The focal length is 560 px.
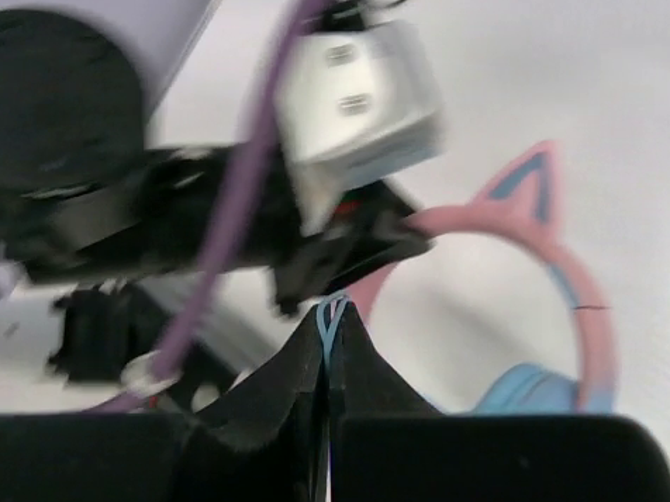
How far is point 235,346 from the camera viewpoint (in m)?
0.56

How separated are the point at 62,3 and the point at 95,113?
1.934 feet

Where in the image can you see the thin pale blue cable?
(328, 312)

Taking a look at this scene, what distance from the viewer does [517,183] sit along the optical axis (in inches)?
10.54

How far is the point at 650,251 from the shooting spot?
15.28 inches

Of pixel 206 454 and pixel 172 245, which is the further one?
pixel 172 245

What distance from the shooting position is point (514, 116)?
0.46 m

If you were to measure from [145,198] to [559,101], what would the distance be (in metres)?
0.37

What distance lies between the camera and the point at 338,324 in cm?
12.6

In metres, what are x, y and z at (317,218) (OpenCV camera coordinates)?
(-0.007, -0.012, 0.212)

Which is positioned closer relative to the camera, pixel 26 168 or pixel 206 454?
pixel 206 454

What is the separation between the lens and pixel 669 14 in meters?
0.42

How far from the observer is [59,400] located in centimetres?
66.6

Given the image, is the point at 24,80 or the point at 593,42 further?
the point at 593,42

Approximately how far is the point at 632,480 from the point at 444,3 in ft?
1.83

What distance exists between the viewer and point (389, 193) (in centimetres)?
29.2

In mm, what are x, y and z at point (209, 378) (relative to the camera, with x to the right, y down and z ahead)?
(-124, 126, 554)
